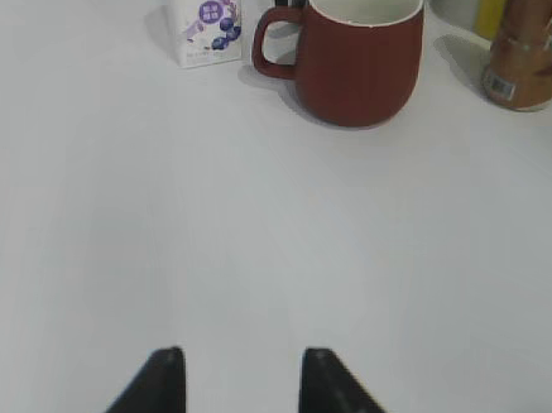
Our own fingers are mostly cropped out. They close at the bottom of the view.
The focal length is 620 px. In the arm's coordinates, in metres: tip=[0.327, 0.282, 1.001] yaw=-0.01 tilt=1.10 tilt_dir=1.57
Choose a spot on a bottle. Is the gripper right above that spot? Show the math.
Bottle: pixel (551, 0)
Where the gripper would land: below the image
Error right in the image ~ 0.203 m
Error up in the image ~ 0.329 m
Image right, in the arm's axes = (cos(yaw), sin(yaw)) = (cos(-0.01), sin(-0.01)) = (1.000, -0.010)
Image up, in the arm's axes = (-sin(yaw), cos(yaw)) = (0.010, 1.000)
Move = error right * image right + error up * image up = 0.203 * (1.000, -0.010) + 0.329 * (0.010, 1.000) = (0.206, 0.327) m
Target = tip + move = (0.327, 0.282) + (0.206, 0.327) = (0.533, 0.609) m
Distance to move = sqrt(0.206**2 + 0.327**2) = 0.386 m
Lined up (within 0.02 m)? 0.386 >= 0.02, so no
